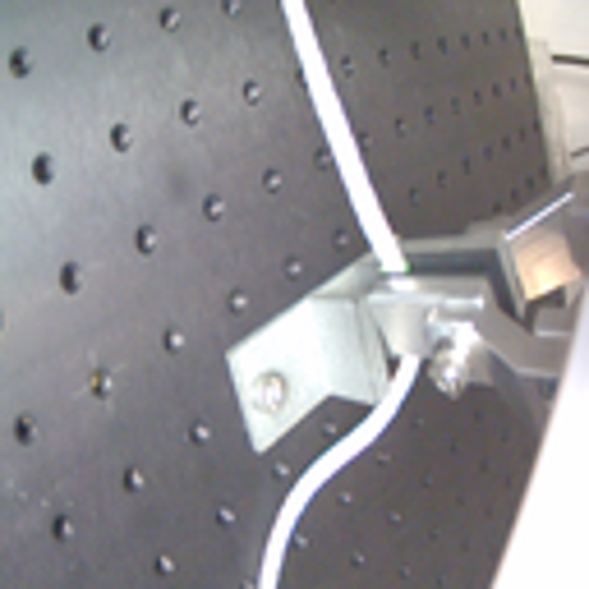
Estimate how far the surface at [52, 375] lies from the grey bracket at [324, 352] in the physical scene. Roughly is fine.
Approx. 4 inches.
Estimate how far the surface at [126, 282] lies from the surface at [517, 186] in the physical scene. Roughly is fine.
Approx. 9 inches.
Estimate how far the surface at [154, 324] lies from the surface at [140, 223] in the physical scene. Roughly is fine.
Approx. 1 inch.
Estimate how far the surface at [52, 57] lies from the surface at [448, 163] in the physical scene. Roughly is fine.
Approx. 7 inches.
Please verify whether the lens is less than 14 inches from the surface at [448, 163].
Yes.
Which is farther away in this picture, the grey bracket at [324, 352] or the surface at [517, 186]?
The surface at [517, 186].
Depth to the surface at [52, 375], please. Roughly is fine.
Approx. 5 inches.
